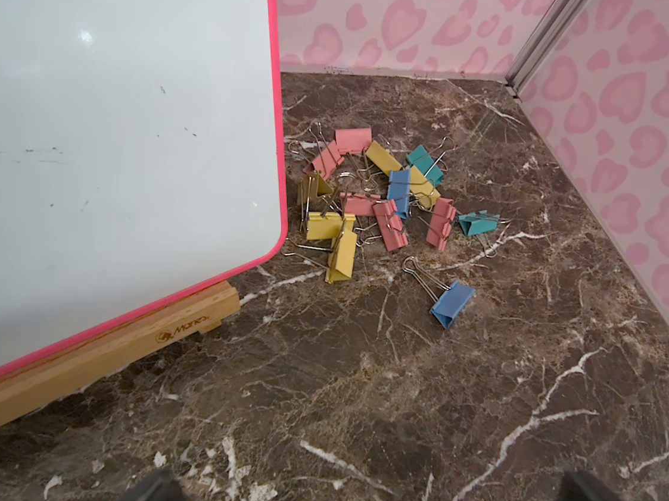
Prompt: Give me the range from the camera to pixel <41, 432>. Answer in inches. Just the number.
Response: 11.1

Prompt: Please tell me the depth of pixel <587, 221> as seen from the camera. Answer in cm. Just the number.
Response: 57.4

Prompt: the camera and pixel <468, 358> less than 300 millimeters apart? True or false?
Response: false

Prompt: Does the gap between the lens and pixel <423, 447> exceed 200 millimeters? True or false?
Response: true

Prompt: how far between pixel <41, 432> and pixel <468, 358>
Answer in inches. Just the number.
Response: 13.9

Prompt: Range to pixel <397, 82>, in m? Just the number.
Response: 0.607

